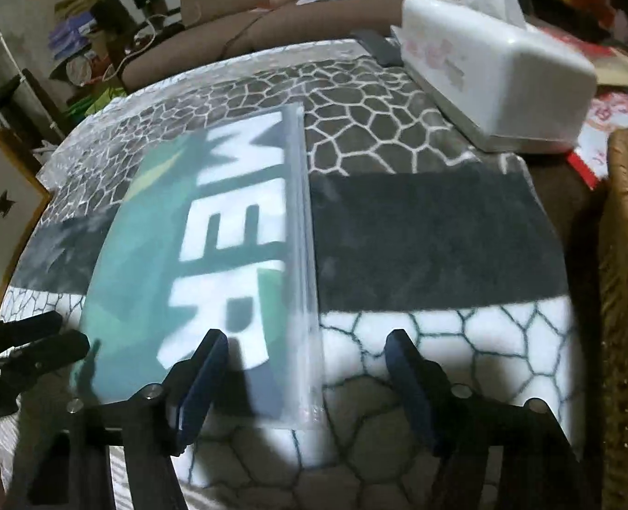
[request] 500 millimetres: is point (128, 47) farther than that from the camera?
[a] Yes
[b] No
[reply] [a] Yes
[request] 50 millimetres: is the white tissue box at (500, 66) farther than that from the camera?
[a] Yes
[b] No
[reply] [a] Yes
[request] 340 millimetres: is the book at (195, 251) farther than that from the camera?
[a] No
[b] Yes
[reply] [a] No
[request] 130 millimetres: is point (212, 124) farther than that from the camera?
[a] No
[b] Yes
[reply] [b] Yes
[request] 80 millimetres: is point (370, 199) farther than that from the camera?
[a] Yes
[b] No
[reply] [a] Yes
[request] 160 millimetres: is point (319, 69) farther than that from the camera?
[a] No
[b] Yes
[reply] [b] Yes
